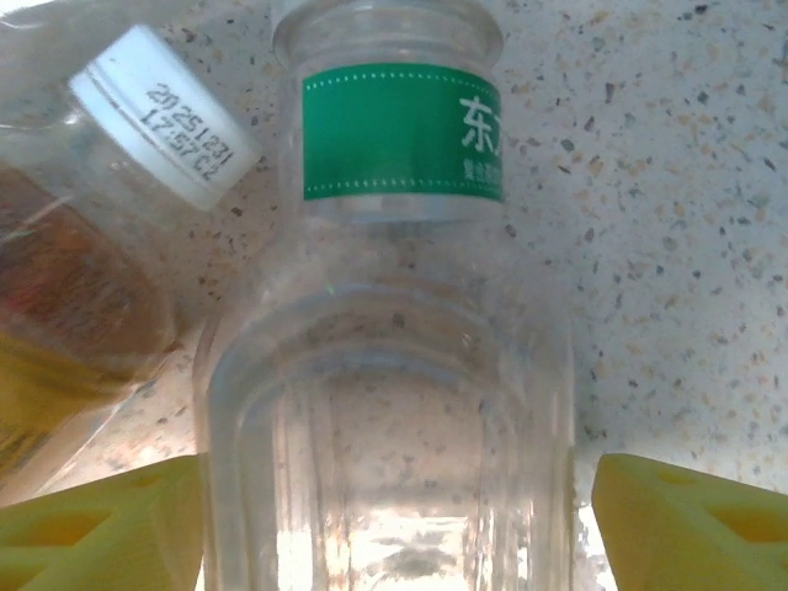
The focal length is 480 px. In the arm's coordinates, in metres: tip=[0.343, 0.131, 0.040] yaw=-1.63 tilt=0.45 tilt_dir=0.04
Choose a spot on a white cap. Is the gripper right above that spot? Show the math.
White cap: pixel (163, 117)
Going straight down, the gripper lands at: (407, 436)
Offset right in the image ≈ -0.037 m
Offset up in the image ≈ 0.065 m
Image right, in the arm's axes = (cos(yaw), sin(yaw)) = (cos(-1.63), sin(-1.63)) = (-0.059, -0.998)
Image up, in the arm's axes = (-sin(yaw), cos(yaw)) = (0.998, -0.059)
Move = offset right × image right + offset up × image up = -0.037 × (-0.059, -0.998) + 0.065 × (0.998, -0.059) = (0.067, 0.033) m
Goal = tip + move = (0.343, 0.131) + (0.067, 0.033) = (0.410, 0.164) m
Distance to move = √(0.067² + 0.033²) = 0.075 m
Lined up (within 0.02 m)? 0.075 ≥ 0.02, so no
